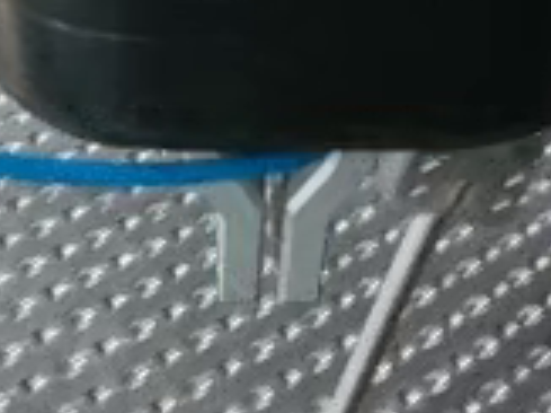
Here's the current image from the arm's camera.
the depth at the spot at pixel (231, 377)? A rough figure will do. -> 13 inches
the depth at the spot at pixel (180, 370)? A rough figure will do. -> 13 inches
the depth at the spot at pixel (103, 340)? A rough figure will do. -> 13 inches
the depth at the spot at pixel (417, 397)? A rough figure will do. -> 13 inches
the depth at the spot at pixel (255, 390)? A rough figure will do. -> 13 inches
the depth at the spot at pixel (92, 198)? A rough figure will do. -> 15 inches
